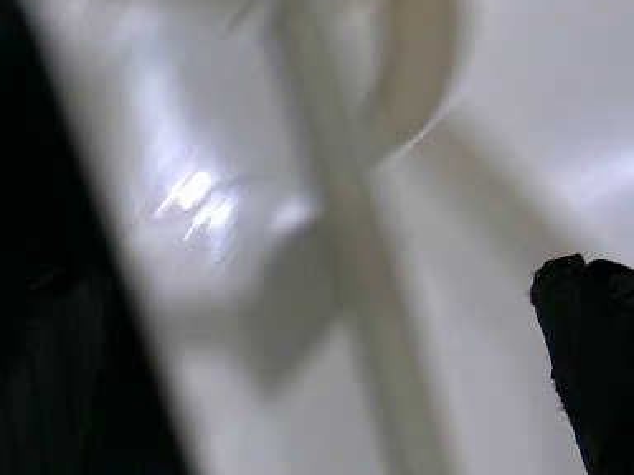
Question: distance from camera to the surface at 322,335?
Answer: The camera is 5.5 inches from the surface at 322,335.

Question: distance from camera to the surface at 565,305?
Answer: The camera is 3.8 inches from the surface at 565,305.

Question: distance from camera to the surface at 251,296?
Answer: The camera is 5.3 inches from the surface at 251,296.

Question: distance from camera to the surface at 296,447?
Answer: The camera is 5.5 inches from the surface at 296,447.

